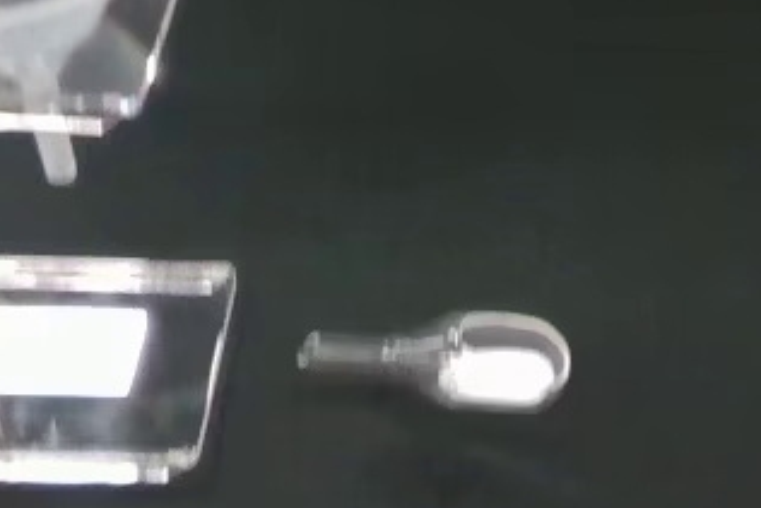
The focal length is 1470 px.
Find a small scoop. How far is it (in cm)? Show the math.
Pixel: (441, 362)
Edges: (300, 350), (569, 365)
Apparent span = sqrt((569 - 300)**2 + (365 - 350)**2) = 269 px
Real span ~ 10.7 cm
Distance = focal length * real span / apparent span = 1470 * 10.7 / 269 = 58.5 cm
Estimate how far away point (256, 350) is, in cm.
58.5
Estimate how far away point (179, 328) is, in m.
0.589
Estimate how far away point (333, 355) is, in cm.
58.1
